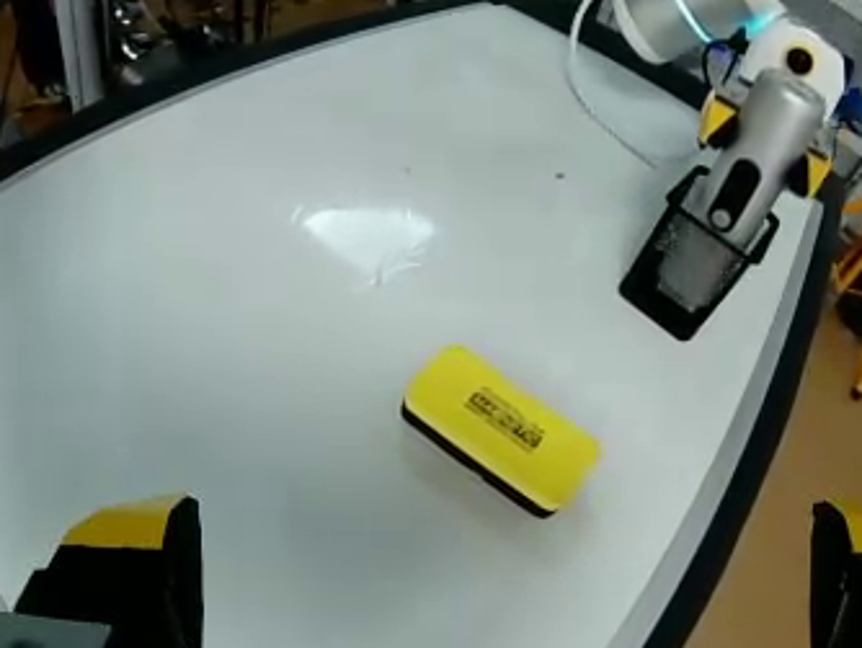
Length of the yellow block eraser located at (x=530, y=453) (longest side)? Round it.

~11 cm.

